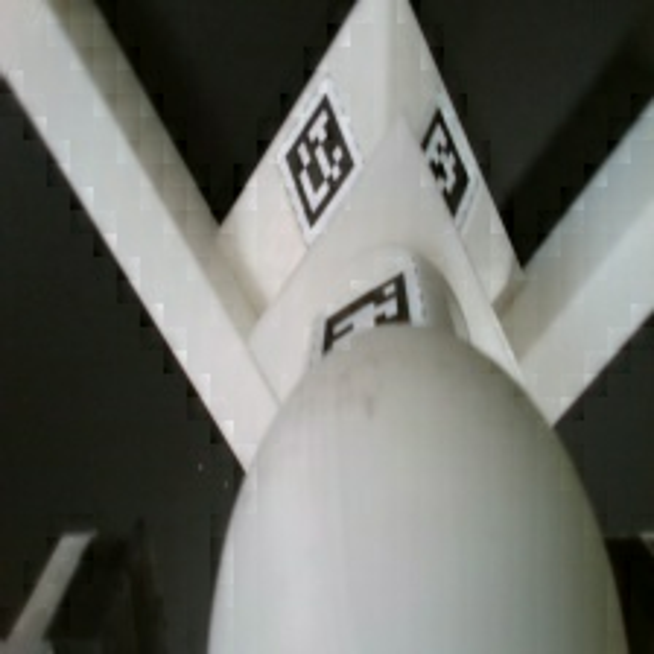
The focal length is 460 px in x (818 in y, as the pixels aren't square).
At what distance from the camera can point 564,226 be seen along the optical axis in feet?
0.588

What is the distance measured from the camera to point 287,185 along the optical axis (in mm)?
171

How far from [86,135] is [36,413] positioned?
0.095m

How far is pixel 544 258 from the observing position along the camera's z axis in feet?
0.591

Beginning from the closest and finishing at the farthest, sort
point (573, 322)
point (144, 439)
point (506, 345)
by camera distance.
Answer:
1. point (506, 345)
2. point (573, 322)
3. point (144, 439)

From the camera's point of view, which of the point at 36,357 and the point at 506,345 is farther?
the point at 36,357

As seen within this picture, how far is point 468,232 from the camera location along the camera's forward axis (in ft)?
0.554

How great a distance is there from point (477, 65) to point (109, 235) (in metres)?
0.135

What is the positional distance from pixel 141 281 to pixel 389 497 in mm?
124

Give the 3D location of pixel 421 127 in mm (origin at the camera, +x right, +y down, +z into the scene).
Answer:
(31, -38, 160)

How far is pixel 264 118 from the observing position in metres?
0.177

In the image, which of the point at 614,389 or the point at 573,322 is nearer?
the point at 573,322

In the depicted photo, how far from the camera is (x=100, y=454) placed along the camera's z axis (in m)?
0.209

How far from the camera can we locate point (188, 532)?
0.219 metres

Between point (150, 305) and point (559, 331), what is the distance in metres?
0.143

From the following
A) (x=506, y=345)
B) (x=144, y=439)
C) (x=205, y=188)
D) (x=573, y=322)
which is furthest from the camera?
(x=144, y=439)

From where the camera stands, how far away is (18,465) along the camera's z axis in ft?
0.690

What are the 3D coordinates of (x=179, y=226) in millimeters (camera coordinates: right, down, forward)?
(-52, -18, 158)

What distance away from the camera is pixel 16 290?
192mm

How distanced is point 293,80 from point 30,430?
0.147 m

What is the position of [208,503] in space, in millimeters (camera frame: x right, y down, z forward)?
(-57, 48, 215)

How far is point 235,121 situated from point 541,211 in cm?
12.3

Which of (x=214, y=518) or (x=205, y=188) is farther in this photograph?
(x=214, y=518)
